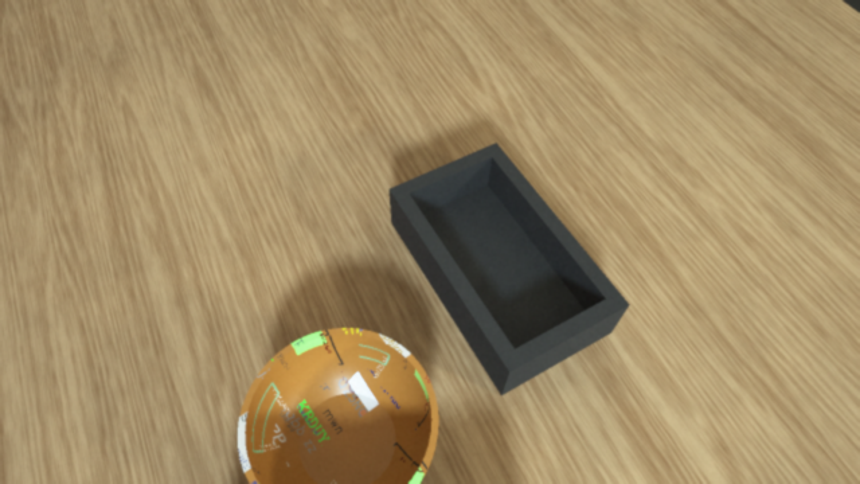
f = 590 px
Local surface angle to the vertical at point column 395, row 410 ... 50°
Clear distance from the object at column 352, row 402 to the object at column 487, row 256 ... 3.4 cm
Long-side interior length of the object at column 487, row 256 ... 10.3 cm
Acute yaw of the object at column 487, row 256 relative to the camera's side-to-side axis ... 61°
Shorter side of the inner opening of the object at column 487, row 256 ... 5.3 cm
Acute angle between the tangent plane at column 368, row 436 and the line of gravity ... 90°
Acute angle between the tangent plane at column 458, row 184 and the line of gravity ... 0°
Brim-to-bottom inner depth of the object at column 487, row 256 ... 2.5 cm
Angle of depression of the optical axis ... 57°
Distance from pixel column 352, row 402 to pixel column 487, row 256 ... 10.7 cm
